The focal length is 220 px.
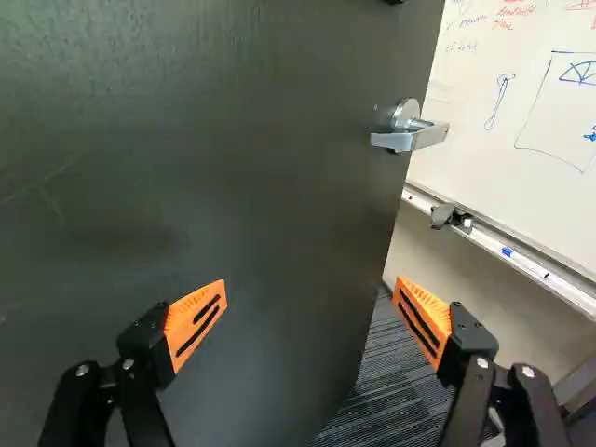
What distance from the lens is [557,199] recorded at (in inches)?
19.66

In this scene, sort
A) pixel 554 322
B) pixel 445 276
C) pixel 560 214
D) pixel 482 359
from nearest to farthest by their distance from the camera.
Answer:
pixel 482 359
pixel 560 214
pixel 554 322
pixel 445 276

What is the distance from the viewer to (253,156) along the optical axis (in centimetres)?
20.2

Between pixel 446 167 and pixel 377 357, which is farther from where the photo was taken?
pixel 377 357

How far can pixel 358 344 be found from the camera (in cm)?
68.4

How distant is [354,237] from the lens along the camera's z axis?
38.7 cm

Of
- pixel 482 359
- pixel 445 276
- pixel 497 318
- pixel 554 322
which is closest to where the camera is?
pixel 482 359

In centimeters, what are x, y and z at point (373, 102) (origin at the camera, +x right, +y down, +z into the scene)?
(8.4, -16.2, 27.5)

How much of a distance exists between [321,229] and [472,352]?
0.733 ft

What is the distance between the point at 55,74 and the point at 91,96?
0.69 inches

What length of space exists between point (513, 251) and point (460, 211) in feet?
0.65

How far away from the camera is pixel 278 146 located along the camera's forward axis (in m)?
0.21

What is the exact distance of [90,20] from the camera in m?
0.11

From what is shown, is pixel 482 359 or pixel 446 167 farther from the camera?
pixel 446 167

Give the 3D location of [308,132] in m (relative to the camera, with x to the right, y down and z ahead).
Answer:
(0.003, -0.104, 0.230)

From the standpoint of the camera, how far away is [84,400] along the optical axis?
8.7 centimetres

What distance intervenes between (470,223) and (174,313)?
2.786 ft

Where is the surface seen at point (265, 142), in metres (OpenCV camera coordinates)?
(-0.037, -0.083, 0.204)

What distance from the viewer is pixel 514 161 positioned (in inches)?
22.72

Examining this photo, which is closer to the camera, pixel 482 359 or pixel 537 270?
pixel 482 359

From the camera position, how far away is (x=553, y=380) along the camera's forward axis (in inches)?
24.91

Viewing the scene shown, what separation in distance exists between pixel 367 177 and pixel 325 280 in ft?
0.60

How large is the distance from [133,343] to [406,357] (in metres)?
1.21
